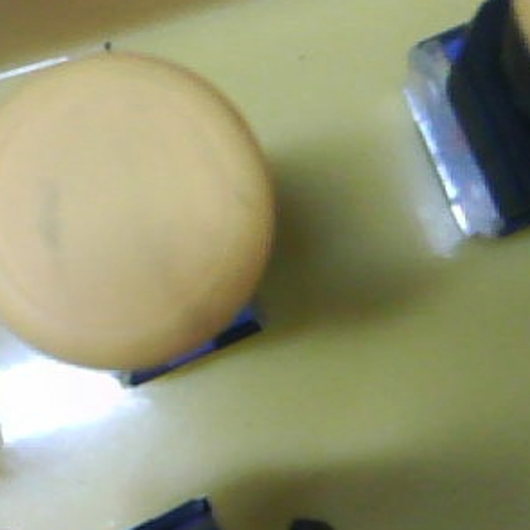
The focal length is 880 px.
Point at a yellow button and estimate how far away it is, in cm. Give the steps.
Pixel: (115, 207)
Opposite edges: (6, 324), (229, 102)
Apparent size = √((229 - 6)² + (324 - 102)²) = 315 px
Real size ≈ 3.7 cm
Depth = focal length × real size / apparent size = 880 × 3.7 / 315 = 10.3 cm
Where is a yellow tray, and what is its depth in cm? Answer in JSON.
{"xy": [500, 412], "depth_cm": 16.9}
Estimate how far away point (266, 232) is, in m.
0.10
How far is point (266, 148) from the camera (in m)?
0.18
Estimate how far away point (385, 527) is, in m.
0.17
